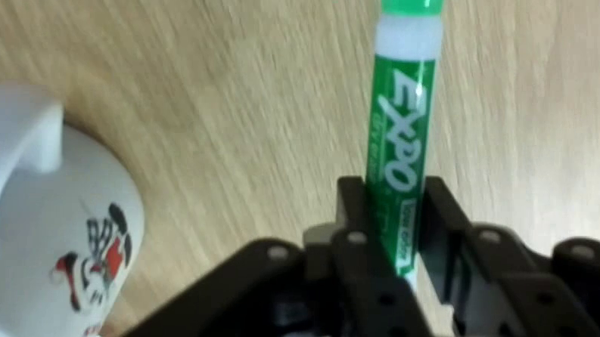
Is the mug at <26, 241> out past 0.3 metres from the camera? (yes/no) no
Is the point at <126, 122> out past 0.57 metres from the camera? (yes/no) no
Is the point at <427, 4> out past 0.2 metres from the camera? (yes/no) no
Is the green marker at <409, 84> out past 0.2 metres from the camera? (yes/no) no
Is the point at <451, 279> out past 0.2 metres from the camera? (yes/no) no
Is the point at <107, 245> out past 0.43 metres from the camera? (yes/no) no
